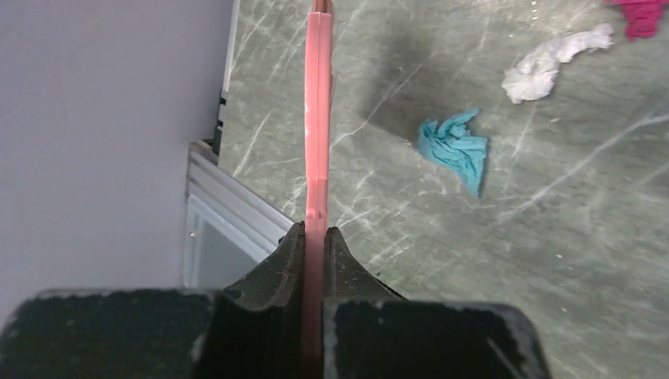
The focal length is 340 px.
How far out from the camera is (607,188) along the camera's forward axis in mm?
218

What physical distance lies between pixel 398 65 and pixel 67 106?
0.292 m

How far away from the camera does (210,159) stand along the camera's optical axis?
1.442ft

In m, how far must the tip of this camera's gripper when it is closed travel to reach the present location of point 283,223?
0.252

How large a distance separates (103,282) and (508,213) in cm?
47.6

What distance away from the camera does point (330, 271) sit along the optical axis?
0.093m

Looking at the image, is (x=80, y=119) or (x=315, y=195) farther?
(x=80, y=119)

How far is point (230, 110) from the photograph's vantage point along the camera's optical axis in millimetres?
391

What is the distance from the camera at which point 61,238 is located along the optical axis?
0.358m

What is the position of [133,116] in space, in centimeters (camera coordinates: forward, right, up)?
(35.7, -21.1, 7.9)

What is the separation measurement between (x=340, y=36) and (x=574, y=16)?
167 millimetres

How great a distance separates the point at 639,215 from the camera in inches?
8.42

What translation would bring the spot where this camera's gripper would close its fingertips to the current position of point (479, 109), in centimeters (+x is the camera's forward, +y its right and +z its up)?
(9.7, 11.2, 7.7)

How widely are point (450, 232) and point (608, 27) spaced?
0.170 m

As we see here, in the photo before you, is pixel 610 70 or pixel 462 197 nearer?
pixel 610 70

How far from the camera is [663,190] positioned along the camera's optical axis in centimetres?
20.4

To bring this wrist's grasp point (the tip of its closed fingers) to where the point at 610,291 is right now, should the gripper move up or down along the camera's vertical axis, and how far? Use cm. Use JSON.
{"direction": "down", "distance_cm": 5.2}

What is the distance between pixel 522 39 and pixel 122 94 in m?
0.351

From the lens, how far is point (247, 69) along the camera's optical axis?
14.12 inches

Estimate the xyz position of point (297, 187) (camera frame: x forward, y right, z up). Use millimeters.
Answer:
(368, -39, 4)

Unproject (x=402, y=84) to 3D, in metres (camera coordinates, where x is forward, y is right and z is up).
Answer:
(0.272, 0.055, 0.085)

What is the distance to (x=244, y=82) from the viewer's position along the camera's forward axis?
366mm

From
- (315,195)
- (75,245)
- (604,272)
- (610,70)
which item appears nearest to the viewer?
(315,195)

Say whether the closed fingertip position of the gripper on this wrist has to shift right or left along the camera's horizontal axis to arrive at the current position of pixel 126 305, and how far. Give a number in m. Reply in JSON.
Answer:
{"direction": "left", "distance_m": 0.016}

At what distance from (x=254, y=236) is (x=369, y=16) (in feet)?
0.925

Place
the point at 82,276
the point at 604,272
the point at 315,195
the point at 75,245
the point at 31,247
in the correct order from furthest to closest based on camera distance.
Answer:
the point at 82,276
the point at 75,245
the point at 31,247
the point at 604,272
the point at 315,195

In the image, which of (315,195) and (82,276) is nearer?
(315,195)
